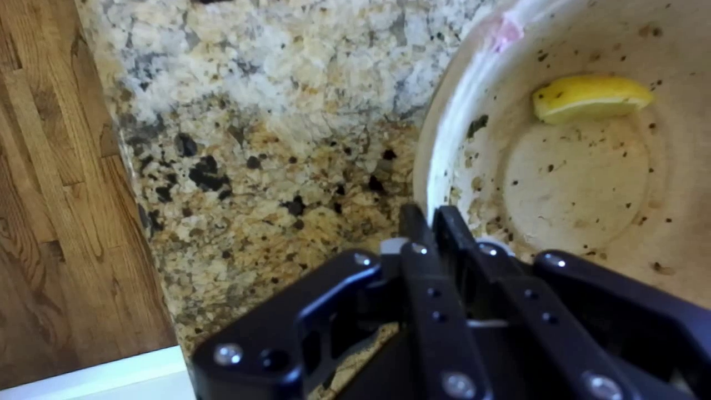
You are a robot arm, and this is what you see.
Could you tell me the width of the lemon wedge, in centimetres? No need to be exact.

2

Please tell me how long the lemon wedge is. (Unit: centimetres) No need to be exact.

6

